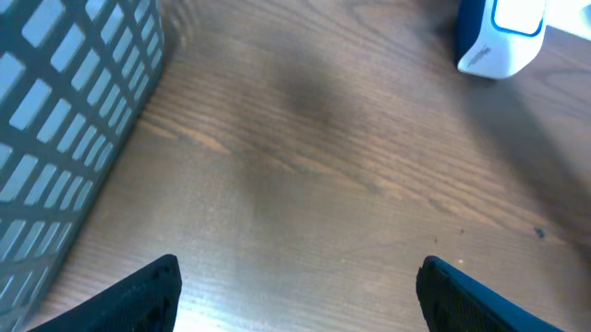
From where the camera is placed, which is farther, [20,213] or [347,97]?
[347,97]

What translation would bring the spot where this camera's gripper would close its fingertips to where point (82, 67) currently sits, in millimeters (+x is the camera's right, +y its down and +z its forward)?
(-129, -93, 84)

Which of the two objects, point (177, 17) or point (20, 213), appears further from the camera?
point (177, 17)

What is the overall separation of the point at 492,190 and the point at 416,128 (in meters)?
0.126

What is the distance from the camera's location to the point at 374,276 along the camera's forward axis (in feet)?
1.077

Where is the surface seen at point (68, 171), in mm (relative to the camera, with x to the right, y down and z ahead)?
(-162, 4, 210)

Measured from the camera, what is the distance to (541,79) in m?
0.442

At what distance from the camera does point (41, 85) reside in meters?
0.152

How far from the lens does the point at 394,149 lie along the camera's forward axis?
1.216 feet

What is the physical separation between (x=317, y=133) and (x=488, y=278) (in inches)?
10.43

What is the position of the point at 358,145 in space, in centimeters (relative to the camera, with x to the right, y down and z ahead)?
(7.4, -2.5, 36.3)

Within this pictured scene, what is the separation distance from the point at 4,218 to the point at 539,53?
2.102ft

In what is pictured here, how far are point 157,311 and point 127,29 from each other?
21.0 cm

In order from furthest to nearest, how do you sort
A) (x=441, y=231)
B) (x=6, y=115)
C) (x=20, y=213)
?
1. (x=441, y=231)
2. (x=20, y=213)
3. (x=6, y=115)

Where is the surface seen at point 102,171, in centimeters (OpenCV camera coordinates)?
(-17.5, 0.4, 26.7)

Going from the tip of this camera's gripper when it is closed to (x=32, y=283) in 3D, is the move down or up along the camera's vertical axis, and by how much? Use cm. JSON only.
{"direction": "down", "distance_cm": 5.4}

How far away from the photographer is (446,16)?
44.0 centimetres

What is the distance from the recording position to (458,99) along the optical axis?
407mm

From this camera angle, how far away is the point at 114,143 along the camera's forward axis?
10.77 inches

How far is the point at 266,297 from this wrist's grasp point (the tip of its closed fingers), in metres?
0.233

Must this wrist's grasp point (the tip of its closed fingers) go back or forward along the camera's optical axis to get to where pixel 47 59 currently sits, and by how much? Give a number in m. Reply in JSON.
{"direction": "forward", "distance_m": 0.055}

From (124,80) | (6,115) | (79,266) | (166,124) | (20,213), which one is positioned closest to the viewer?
(6,115)

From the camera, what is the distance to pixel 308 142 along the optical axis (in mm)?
353

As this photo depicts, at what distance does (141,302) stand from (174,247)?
0.243m

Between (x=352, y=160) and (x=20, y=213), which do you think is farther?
(x=352, y=160)

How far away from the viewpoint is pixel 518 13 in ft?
1.201

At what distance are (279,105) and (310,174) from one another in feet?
0.298
